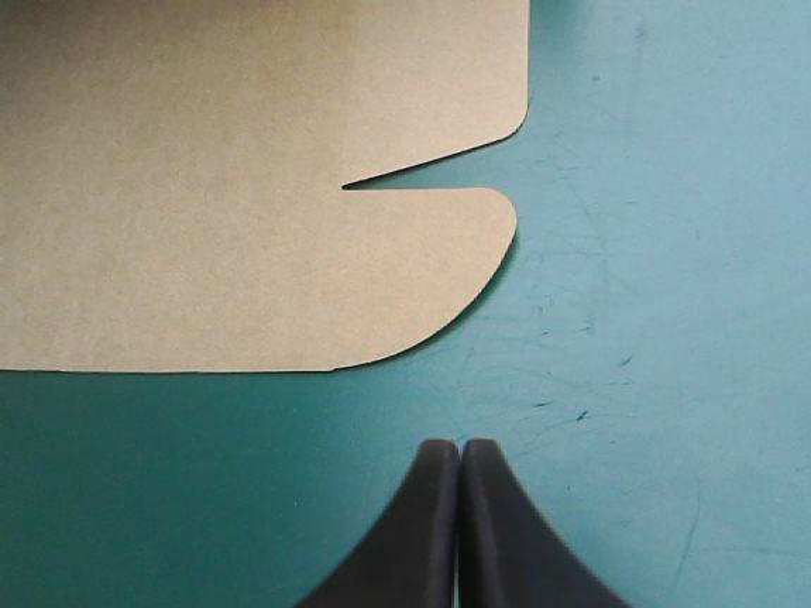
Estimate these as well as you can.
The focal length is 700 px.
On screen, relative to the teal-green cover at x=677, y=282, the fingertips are lower.
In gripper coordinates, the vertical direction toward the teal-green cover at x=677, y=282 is down.
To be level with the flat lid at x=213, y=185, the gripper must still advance 278 mm.
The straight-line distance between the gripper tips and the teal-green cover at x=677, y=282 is 236 mm.
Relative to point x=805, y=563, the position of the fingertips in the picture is higher.
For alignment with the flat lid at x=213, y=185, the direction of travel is left.
